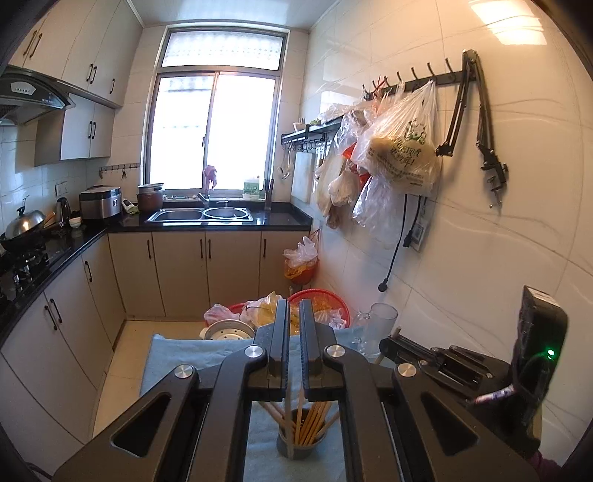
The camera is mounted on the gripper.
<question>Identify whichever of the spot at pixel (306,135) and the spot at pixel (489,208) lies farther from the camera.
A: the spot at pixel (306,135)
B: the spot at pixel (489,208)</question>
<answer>A</answer>
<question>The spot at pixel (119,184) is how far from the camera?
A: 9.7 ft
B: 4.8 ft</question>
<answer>B</answer>
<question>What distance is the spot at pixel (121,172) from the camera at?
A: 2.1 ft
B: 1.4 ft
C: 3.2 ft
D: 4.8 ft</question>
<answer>D</answer>
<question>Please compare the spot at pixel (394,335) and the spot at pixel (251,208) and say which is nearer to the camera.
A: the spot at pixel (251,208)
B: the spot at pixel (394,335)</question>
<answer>B</answer>
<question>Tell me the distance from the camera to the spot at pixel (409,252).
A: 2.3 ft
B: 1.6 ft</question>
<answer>A</answer>
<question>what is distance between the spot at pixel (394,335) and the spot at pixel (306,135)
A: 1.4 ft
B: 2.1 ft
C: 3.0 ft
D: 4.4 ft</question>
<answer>D</answer>
